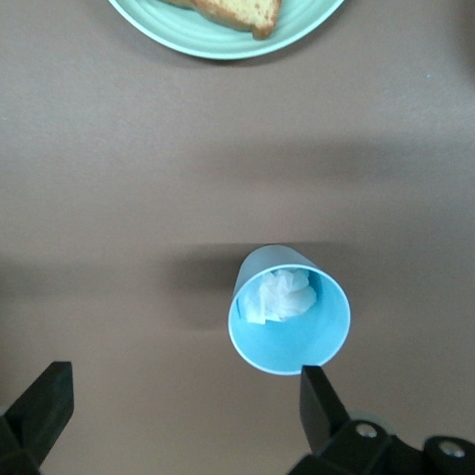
In this camera frame, the fingers aim at the green plate seen at (218, 36) once they move up.
The approach-axis offset between the TCP and the green plate seen at (218, 36) is 12 cm.
